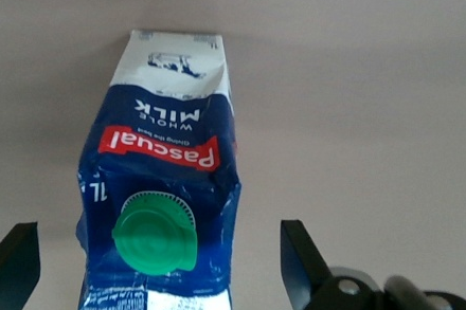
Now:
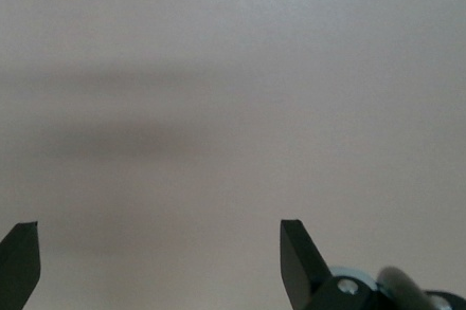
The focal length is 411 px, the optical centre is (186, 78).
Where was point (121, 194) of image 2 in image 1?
[58, 176]
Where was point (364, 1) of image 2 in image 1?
out of view
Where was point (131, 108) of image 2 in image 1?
[51, 50]
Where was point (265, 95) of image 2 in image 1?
[266, 10]
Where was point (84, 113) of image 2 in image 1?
out of view
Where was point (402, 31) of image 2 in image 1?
out of view
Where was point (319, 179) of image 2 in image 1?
[351, 129]
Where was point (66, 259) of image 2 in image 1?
out of view
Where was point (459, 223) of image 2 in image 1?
out of view
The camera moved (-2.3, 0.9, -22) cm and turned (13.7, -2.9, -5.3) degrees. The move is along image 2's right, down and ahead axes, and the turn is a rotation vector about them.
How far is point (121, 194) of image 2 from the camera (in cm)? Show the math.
In image 1: (58, 176)
Lens distortion: small
With the camera's turn undone = (58, 176) rotated by (-13.7, 2.9, 5.3) degrees = (57, 273)
Disparity in y = 273 - 194 = 79 px
Pixels from centre = 273 - 78 = 195 px
Depth = (focal length × move down - pixels from centre × move ahead) / disparity = (411 × 0.9 - 195 × (-22)) / 79 = (369.9 - (-4290)) / 79 = 4659.9 / 79 = 59.0 cm
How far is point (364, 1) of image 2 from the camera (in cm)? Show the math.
In image 1: out of view, so can't triangulate
Depth by eye ≈ 53.1 cm
